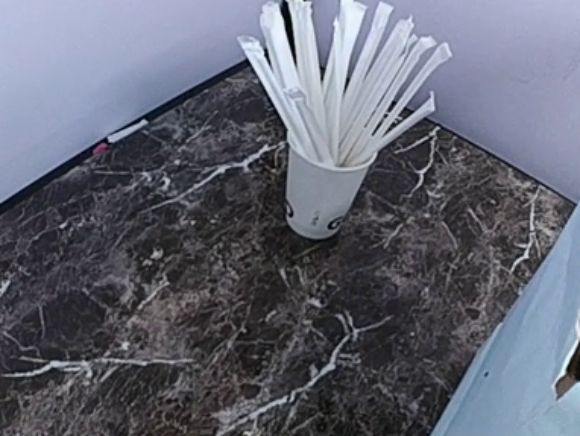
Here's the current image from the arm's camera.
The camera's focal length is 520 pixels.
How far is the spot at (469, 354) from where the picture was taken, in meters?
0.483

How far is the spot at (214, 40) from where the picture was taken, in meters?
0.746

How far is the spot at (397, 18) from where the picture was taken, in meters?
0.785

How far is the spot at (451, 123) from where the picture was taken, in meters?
0.827

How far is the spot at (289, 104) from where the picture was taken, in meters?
0.473

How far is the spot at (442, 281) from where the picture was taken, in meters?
0.544

